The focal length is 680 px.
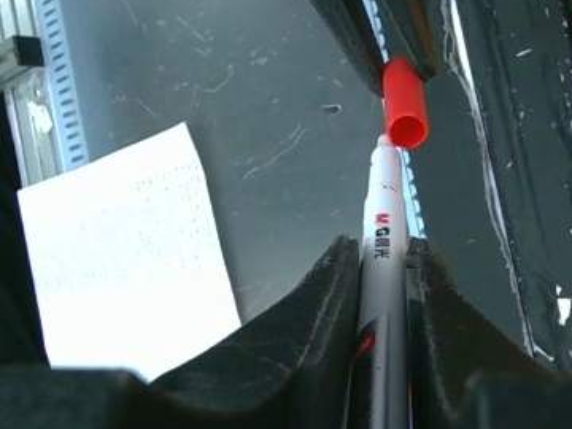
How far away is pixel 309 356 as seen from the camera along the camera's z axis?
0.278 ft

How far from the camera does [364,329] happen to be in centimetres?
11.7

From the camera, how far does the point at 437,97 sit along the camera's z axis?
0.40 meters

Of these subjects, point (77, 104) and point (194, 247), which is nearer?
point (194, 247)

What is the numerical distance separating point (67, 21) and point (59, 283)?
0.825 ft

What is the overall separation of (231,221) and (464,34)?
242 millimetres

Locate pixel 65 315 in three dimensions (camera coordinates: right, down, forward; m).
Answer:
(-0.207, 0.096, 0.720)

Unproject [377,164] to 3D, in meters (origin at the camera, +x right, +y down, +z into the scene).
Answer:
(0.023, -0.012, 0.170)

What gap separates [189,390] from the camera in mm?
75

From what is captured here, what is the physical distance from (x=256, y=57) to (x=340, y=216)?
13.4 centimetres

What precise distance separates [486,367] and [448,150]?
33.6 cm

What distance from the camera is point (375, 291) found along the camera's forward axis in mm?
124

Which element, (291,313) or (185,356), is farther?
(185,356)

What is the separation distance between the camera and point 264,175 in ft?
1.69

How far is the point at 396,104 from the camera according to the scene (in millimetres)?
184

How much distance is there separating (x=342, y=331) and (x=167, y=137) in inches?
19.55

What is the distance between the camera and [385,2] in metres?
0.19

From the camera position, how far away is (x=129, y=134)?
2.036 ft

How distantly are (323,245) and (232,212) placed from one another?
0.09m

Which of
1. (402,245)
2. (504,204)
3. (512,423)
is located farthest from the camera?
(504,204)

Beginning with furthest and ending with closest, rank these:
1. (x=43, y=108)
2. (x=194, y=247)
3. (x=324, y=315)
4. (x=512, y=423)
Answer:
(x=43, y=108) > (x=194, y=247) > (x=324, y=315) > (x=512, y=423)

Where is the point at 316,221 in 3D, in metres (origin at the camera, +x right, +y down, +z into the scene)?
(0.023, 0.005, 0.483)
